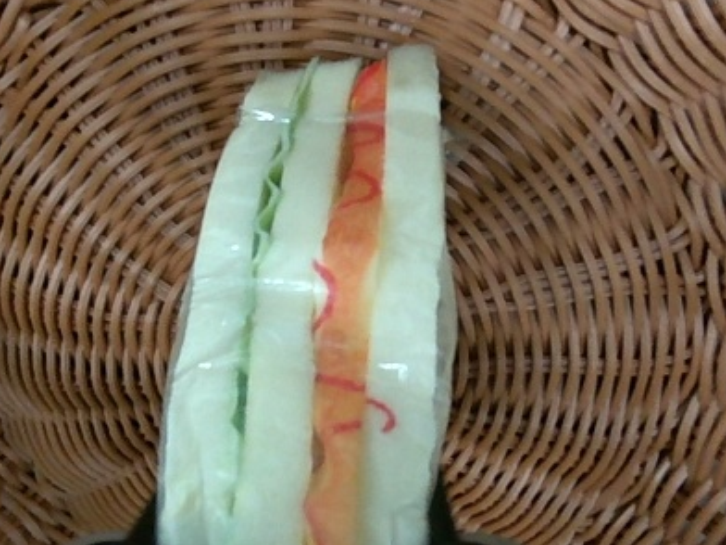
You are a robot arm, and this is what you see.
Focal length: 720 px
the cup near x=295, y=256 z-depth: cup not visible
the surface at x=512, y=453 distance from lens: 0.216 meters
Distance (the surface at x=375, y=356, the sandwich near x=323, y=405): 0.012 meters
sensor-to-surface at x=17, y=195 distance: 0.203 meters
